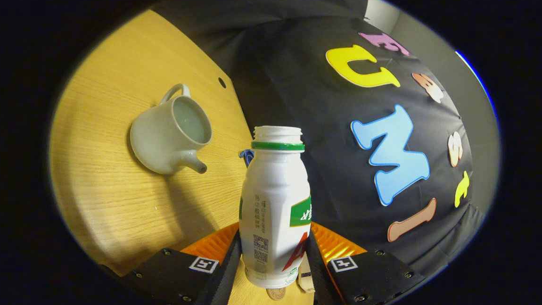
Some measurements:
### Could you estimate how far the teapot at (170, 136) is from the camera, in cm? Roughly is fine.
11 cm.

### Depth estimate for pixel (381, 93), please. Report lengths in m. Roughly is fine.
0.44 m.

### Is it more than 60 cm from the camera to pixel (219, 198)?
No.

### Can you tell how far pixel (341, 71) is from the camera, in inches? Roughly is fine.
19 in.

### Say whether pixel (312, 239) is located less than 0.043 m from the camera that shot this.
No.

